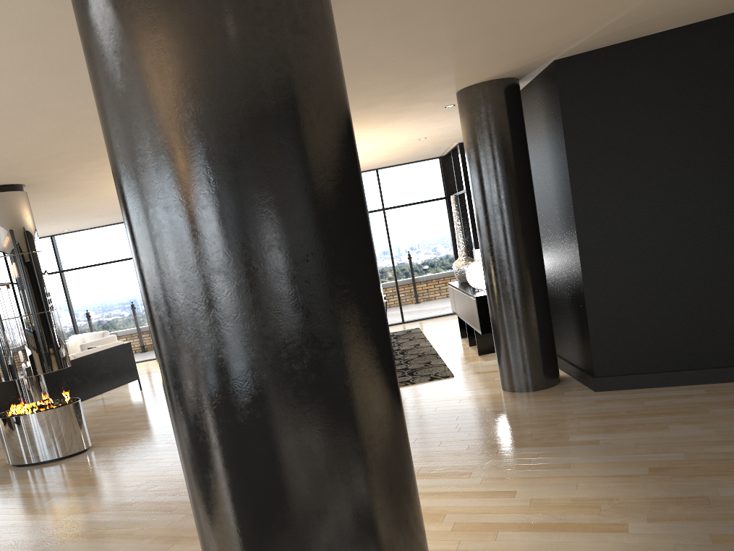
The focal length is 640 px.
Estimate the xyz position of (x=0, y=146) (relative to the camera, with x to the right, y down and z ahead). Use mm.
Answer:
(-2620, -913, 4667)

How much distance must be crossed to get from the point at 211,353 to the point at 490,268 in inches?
159

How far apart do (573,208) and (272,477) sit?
396cm

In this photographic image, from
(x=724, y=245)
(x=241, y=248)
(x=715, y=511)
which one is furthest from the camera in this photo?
(x=724, y=245)

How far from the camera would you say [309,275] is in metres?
2.17

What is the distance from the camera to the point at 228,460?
213cm

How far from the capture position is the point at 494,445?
4.55 metres

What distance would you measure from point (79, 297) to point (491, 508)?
435 inches

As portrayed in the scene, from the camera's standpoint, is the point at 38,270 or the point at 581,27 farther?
the point at 38,270

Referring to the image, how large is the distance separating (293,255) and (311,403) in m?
0.51

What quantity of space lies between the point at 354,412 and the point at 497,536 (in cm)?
150

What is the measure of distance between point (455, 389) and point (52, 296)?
13.6 ft

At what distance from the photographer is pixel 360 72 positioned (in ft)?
14.7

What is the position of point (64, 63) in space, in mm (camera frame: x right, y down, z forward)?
(-1482, -1032, 3240)

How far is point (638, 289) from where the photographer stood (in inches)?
205

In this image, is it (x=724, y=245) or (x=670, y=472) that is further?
(x=724, y=245)

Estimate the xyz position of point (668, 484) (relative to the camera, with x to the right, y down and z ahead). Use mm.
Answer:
(1686, 1161, 3477)

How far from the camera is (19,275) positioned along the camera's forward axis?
618cm

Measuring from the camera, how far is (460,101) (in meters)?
5.77

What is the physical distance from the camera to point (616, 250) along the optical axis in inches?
206

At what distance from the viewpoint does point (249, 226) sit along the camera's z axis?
2.10 m

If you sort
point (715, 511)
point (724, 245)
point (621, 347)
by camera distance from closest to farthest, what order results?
point (715, 511)
point (724, 245)
point (621, 347)
